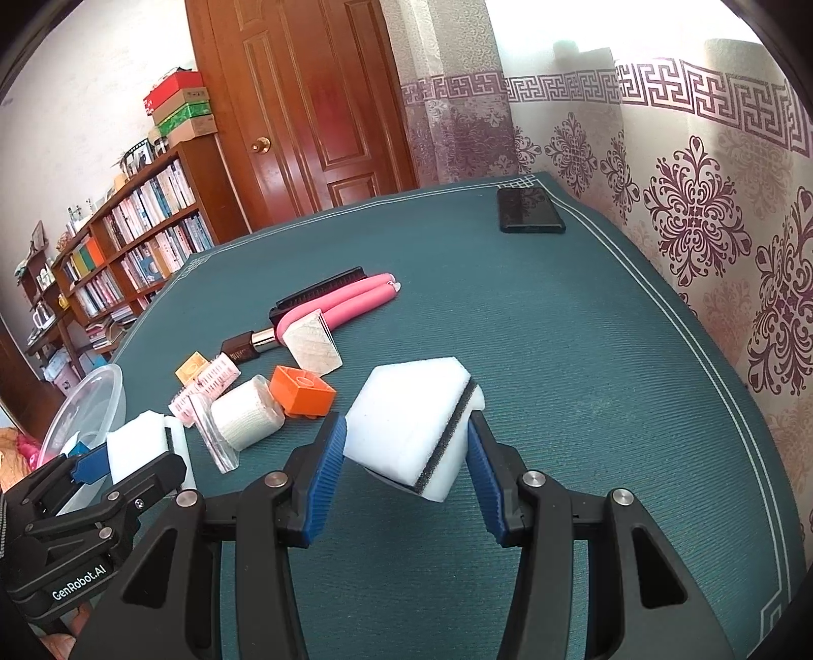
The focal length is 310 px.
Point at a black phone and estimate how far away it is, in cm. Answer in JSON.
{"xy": [526, 209], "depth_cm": 35.5}
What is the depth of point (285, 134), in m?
0.951
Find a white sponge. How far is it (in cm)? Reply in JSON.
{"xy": [407, 418], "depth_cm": 10.5}
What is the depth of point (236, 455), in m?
0.182
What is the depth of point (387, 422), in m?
0.108
